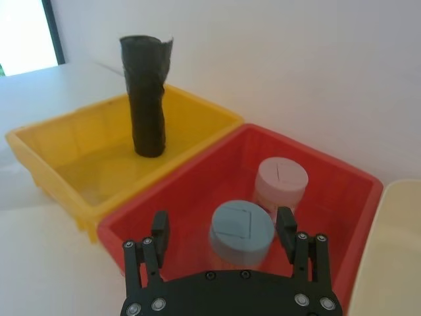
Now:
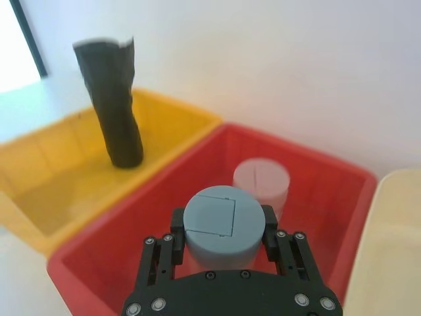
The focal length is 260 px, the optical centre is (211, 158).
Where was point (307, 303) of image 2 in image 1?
on the gripper
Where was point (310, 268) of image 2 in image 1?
on the gripper
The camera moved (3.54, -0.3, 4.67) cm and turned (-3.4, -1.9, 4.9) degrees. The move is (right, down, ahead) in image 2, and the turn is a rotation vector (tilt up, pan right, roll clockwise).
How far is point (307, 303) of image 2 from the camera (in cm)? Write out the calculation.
In image 1: it moves with the camera, so can't triangulate
Depth ≈ 10.1 cm
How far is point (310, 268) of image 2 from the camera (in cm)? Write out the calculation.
In image 1: it moves with the camera, so can't triangulate
Depth ≈ 13.1 cm
